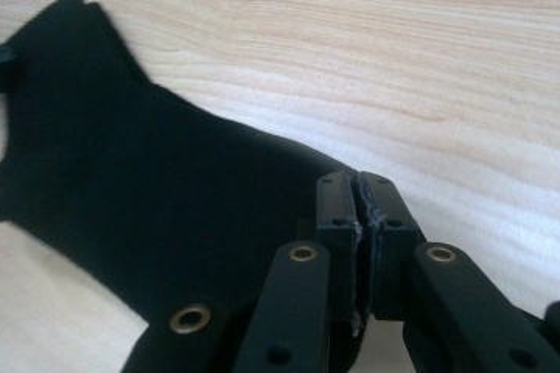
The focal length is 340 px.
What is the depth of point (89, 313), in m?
0.145
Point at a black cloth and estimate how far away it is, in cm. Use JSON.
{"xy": [162, 191], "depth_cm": 16.3}
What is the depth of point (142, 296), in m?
0.133
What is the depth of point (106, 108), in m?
0.188
